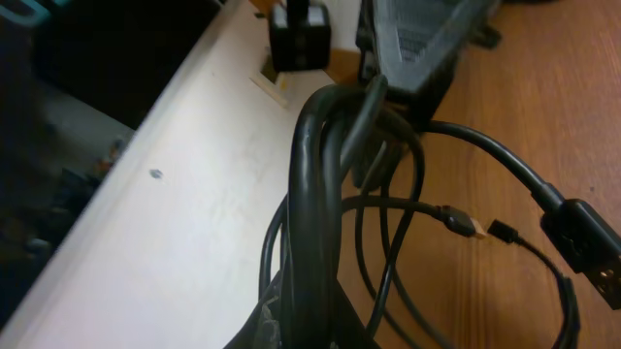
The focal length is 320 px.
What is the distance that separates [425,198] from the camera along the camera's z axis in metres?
0.533

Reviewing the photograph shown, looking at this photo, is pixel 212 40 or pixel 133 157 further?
pixel 212 40

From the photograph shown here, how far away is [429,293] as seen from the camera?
1.447 feet

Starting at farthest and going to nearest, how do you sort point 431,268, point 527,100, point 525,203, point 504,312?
point 527,100
point 431,268
point 525,203
point 504,312

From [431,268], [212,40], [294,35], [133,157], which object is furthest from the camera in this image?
[212,40]

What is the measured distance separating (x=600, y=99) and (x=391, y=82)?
1.510 ft

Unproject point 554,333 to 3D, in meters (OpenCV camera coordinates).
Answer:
(0.253, 0.164, 0.324)

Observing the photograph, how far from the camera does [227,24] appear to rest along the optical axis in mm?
779

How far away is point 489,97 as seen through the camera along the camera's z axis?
54.8 centimetres

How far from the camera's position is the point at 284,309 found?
0.069m

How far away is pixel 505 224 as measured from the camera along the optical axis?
1.357ft

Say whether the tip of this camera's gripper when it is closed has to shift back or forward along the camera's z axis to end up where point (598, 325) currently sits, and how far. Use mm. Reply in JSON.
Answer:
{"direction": "forward", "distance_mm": 210}

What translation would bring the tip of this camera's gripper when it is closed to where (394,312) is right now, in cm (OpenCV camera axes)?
(12.4, 16.9, 36.8)

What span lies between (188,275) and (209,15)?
26.26 inches

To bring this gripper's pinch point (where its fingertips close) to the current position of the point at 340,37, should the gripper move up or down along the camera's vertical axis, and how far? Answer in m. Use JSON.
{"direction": "up", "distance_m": 0.131}

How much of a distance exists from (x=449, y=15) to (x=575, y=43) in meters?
0.515

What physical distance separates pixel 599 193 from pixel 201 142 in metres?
0.633

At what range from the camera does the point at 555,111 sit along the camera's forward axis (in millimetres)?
449

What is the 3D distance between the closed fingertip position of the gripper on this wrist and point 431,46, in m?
0.108

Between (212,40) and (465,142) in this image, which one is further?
(212,40)

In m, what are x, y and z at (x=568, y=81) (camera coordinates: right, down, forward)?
(0.378, -0.137, 0.459)

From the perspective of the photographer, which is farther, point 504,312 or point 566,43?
point 566,43

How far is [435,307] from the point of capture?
425 millimetres

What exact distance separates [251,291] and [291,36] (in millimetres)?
550

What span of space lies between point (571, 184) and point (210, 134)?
2.006 ft

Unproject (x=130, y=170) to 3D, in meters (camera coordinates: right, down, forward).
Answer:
(-0.317, -0.009, 0.550)

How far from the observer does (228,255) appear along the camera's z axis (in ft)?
2.045
